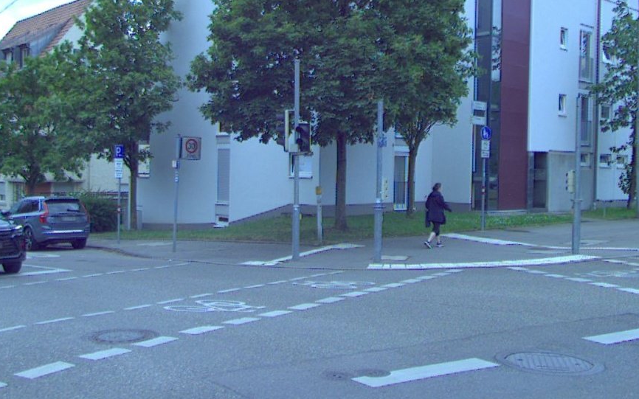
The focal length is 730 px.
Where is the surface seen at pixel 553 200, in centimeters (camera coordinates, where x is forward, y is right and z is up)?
(3243, 980, -2)

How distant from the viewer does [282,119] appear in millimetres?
16281

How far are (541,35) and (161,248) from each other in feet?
65.4

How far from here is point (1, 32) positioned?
2187 inches

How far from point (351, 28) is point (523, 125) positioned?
47.4 feet

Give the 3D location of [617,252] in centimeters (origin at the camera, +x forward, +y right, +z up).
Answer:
(1597, 609, -104)

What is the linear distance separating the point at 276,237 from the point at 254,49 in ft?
17.7

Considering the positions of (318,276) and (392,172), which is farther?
(392,172)

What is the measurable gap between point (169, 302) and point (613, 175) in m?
33.1

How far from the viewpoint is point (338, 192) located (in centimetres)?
2164

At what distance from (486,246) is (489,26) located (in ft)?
45.7

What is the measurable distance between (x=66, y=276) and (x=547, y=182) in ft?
78.9

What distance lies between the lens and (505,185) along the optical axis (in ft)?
97.8

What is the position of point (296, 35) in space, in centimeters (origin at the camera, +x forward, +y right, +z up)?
(1869, -61, 408)

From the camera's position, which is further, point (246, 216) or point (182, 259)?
point (246, 216)

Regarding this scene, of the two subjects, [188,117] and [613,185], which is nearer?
[188,117]

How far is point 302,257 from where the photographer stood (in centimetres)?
1573

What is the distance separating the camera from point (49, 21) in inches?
1843

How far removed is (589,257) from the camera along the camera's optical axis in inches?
597

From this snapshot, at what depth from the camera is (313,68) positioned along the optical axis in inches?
732

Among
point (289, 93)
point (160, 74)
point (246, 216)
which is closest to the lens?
point (289, 93)

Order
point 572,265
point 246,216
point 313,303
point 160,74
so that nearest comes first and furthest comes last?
point 313,303 → point 572,265 → point 246,216 → point 160,74

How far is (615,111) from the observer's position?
32.5 meters
